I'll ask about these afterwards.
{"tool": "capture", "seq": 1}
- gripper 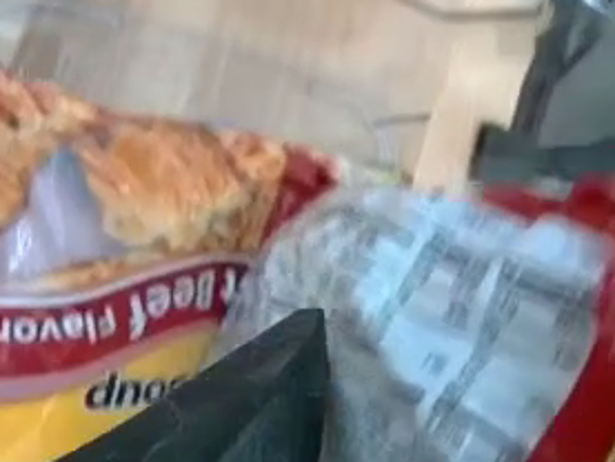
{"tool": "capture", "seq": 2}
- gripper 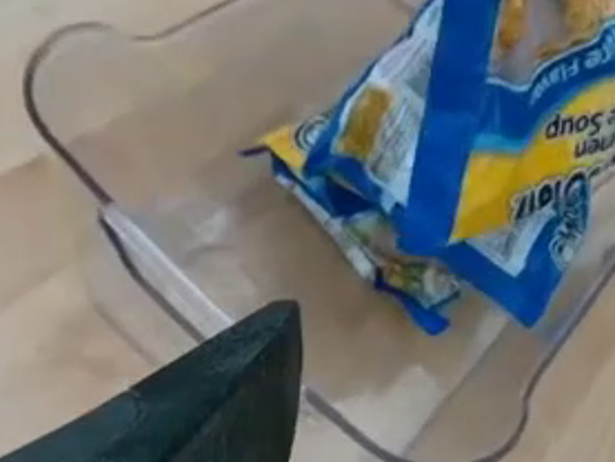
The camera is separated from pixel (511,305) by 10.5 inches.
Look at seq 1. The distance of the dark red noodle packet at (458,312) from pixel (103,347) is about 3.7 inches.
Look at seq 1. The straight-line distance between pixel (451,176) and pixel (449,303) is 7.4 inches.
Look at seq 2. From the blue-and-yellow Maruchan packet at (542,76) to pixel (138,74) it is 7.7 inches.
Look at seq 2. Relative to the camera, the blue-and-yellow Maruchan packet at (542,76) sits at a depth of 8.7 inches.
